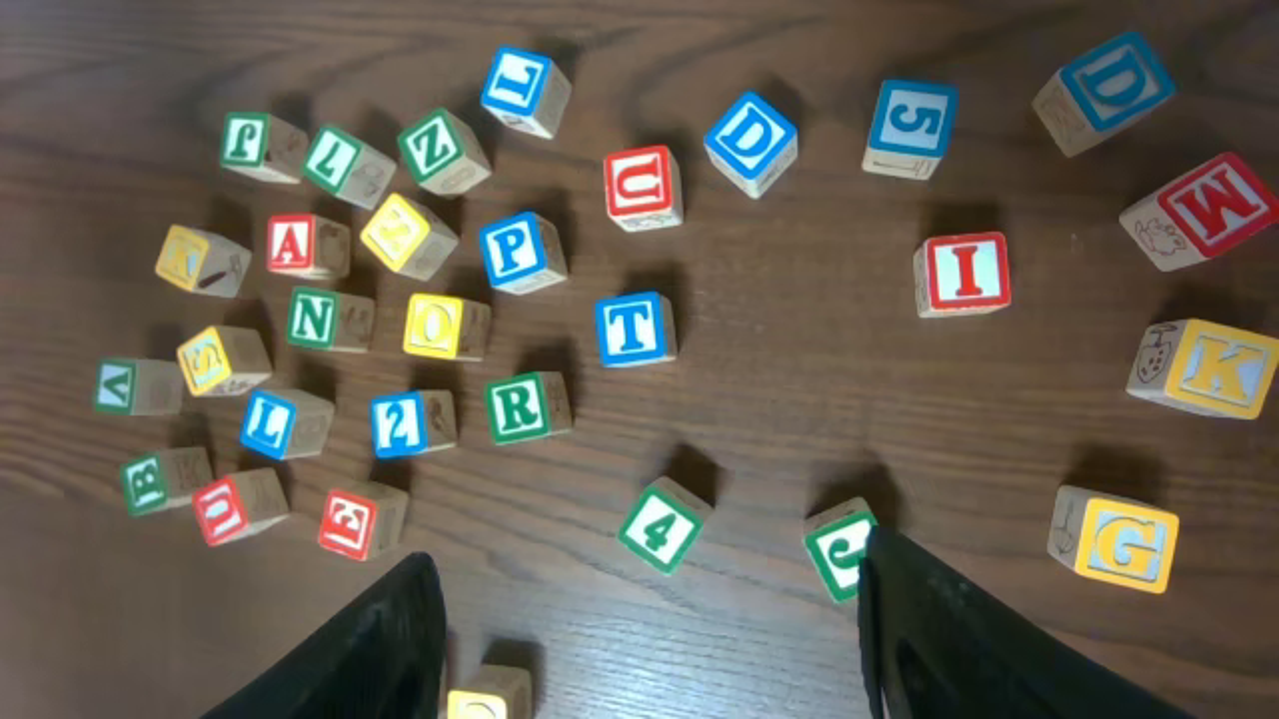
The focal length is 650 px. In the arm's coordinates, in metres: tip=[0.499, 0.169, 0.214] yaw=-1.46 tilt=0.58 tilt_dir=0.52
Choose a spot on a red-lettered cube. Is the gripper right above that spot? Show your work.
Red-lettered cube: pixel (962, 260)
Going straight down, the gripper lands at: (751, 474)
Gap right in the picture ~ 0.087 m
Gap up in the picture ~ 0.090 m
Picture right, in the arm's axes = (cos(yaw), sin(yaw)) = (cos(-1.46), sin(-1.46)) = (0.111, -0.994)
Picture up, in the arm's axes = (-sin(yaw), cos(yaw)) = (0.994, 0.111)
Move = gap right * picture right + gap up * picture up = 0.087 * (0.111, -0.994) + 0.090 * (0.994, 0.111) = (0.099, -0.076) m
New position = tip + move = (0.499, 0.169) + (0.099, -0.076) = (0.598, 0.093) m
Distance to move = sqrt(0.099**2 + (-0.076)**2) = 0.125 m
Lined up (within 0.02 m)? 0.125 >= 0.02, so no
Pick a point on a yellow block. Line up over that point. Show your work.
Yellow block: pixel (1224, 362)
Going straight down, the gripper lands at: (751, 474)
Gap right in the picture ~ 0.173 m
Gap up in the picture ~ 0.047 m
Picture right, in the arm's axes = (cos(yaw), sin(yaw)) = (cos(-1.46), sin(-1.46)) = (0.111, -0.994)
Picture up, in the arm's axes = (-sin(yaw), cos(yaw)) = (0.994, 0.111)
Move = gap right * picture right + gap up * picture up = 0.173 * (0.111, -0.994) + 0.047 * (0.994, 0.111) = (0.066, -0.167) m
New position = tip + move = (0.499, 0.169) + (0.066, -0.167) = (0.565, 0.002) m
Distance to move = sqrt(0.066**2 + (-0.167)**2) = 0.180 m
Lined up to begin with (within 0.02 m)? 0.180 >= 0.02, so no
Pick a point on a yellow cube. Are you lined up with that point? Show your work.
Yellow cube: pixel (406, 236)
Going straight down, the gripper lands at: (751, 474)
Gap right in the picture ~ -0.165 m
Gap up in the picture ~ 0.115 m
Picture right, in the arm's axes = (cos(yaw), sin(yaw)) = (cos(-1.46), sin(-1.46)) = (0.111, -0.994)
Picture up, in the arm's axes = (-sin(yaw), cos(yaw)) = (0.994, 0.111)
Move = gap right * picture right + gap up * picture up = -0.165 * (0.111, -0.994) + 0.115 * (0.994, 0.111) = (0.096, 0.177) m
New position = tip + move = (0.499, 0.169) + (0.096, 0.177) = (0.595, 0.346) m
Distance to move = sqrt(0.096**2 + 0.177**2) = 0.201 m
Lined up (within 0.02 m)? 0.201 >= 0.02, so no
